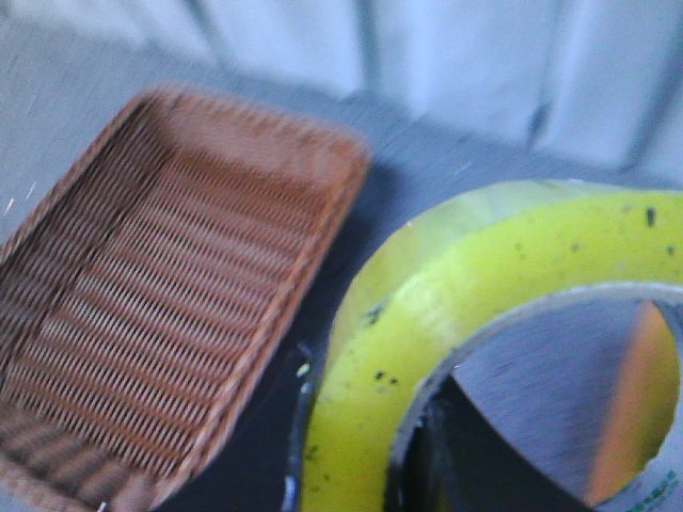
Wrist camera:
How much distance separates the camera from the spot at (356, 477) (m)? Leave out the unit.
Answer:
0.080
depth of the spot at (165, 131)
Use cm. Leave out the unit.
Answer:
51.3
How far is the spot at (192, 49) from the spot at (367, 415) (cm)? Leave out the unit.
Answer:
59.0
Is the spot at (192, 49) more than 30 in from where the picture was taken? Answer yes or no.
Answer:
no
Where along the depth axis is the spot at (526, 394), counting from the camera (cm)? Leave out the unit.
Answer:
37.1
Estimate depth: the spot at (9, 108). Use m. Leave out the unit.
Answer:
0.600
